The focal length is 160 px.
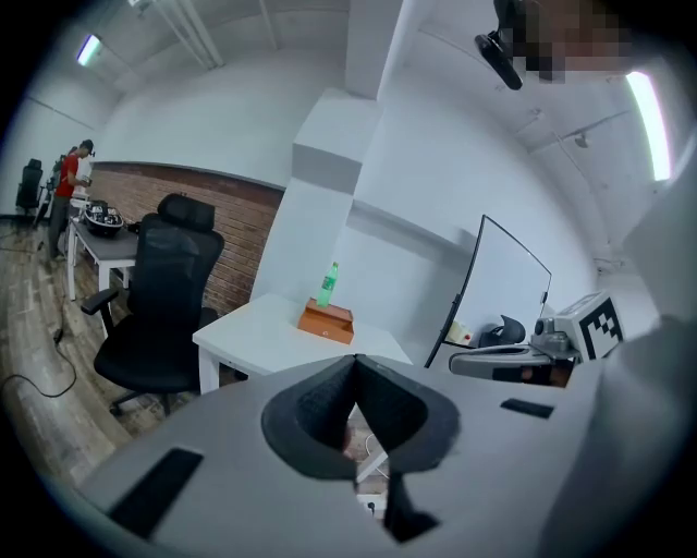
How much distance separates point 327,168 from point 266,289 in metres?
0.799

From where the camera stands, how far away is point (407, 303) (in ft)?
3.980

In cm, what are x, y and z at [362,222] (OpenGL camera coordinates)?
(8.1, 38.0, -112.4)

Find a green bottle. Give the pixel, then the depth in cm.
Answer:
(328, 284), 81.2 cm

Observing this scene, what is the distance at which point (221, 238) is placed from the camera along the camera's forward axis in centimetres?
82.0

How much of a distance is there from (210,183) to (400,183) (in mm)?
1493

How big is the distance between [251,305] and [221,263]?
2.429 feet

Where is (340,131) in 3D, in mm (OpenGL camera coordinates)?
(-57, 809, -737)

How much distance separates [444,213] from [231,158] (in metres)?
1.586

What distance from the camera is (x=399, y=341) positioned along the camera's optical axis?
1.245 m

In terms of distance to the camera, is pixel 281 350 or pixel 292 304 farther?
pixel 292 304

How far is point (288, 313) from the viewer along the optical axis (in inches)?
29.82

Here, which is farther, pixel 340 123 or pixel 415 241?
pixel 415 241

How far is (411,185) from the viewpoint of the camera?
0.971 metres

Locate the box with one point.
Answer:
[326, 322]

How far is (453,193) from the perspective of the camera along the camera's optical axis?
0.999 m

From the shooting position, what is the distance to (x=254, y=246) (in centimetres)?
110.1

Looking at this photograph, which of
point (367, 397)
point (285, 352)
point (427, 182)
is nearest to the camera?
point (367, 397)

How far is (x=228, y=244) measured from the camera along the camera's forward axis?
1.082 metres
